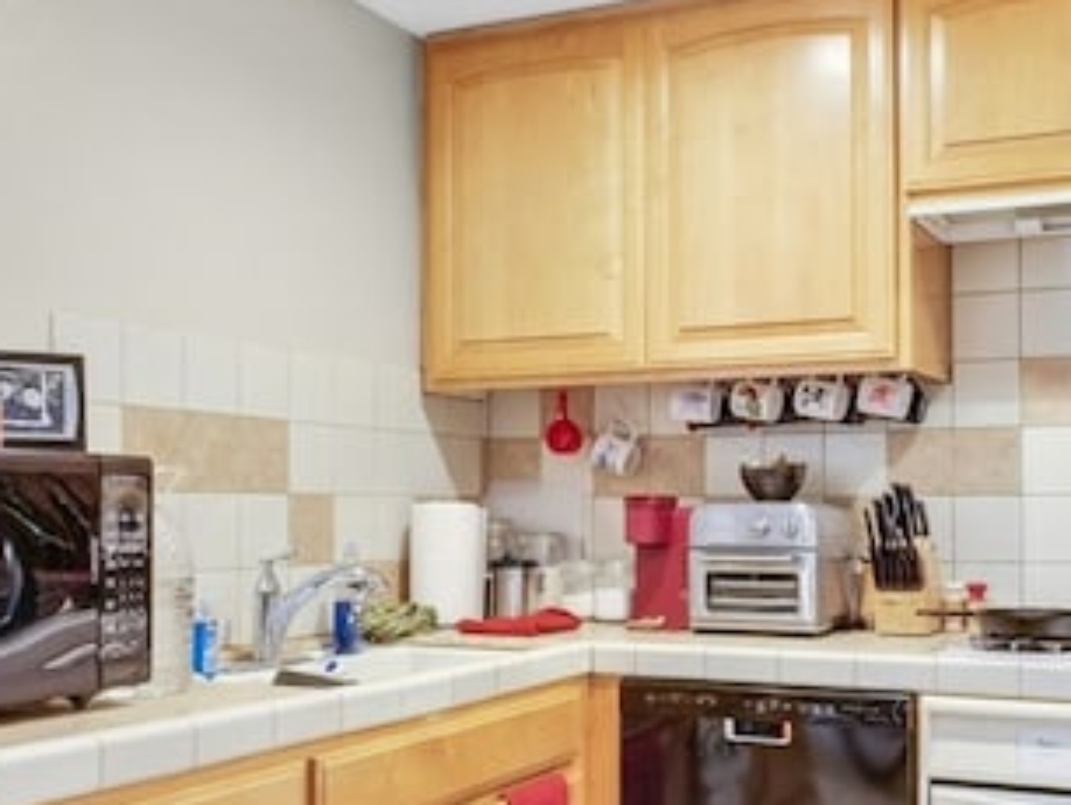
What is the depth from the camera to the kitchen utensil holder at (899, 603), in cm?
276.8
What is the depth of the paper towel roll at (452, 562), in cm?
296.3
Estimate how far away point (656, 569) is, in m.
2.94
